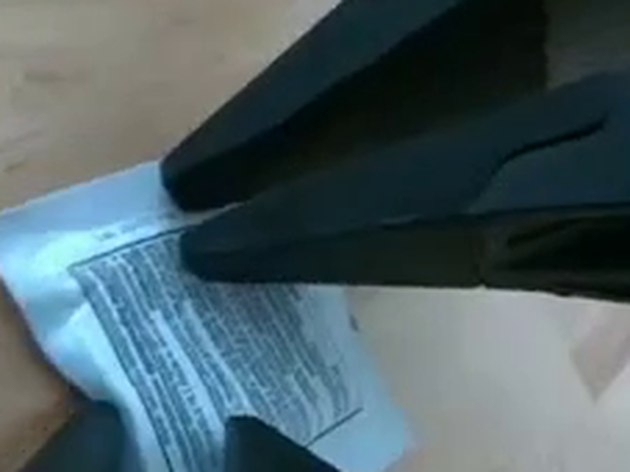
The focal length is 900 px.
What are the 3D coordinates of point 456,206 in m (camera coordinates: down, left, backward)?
(-0.003, -0.015, -0.106)

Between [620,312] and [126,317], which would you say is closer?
[126,317]

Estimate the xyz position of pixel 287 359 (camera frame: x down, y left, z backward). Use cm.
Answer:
(1.8, 0.4, -13.0)

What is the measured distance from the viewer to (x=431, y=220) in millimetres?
107

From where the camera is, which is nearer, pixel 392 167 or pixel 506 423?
pixel 392 167

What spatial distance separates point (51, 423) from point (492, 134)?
60 mm

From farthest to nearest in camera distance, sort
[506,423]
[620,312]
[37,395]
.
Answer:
[620,312], [506,423], [37,395]

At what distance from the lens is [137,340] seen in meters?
0.112

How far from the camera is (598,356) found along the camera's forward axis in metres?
0.189

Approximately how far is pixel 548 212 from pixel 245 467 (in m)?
0.041

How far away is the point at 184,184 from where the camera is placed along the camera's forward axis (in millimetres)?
120

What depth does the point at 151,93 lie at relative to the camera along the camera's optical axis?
4.97 inches

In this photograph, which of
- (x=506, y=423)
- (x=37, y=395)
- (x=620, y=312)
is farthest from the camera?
(x=620, y=312)

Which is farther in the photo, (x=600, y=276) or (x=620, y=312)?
(x=620, y=312)

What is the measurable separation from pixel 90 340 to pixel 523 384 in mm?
89

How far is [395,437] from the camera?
142 millimetres

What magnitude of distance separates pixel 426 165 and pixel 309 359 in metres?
0.037

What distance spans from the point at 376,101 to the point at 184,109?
0.091 ft

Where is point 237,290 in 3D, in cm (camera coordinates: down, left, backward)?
(0.8, 1.1, -12.7)

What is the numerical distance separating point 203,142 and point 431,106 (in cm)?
3.0

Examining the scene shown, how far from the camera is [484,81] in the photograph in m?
0.125

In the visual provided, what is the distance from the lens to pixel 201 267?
0.118 metres

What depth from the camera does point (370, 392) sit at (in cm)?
14.1
